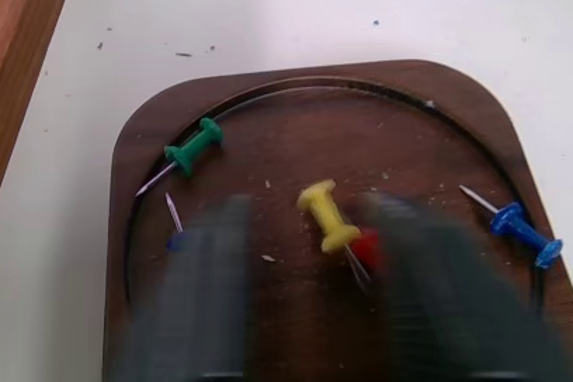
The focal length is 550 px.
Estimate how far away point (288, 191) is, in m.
0.12
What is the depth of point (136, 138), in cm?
12.2
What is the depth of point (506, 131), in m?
0.12
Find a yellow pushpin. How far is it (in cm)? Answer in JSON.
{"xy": [316, 201], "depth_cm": 11.4}
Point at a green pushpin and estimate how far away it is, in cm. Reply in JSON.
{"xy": [181, 156], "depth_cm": 11.7}
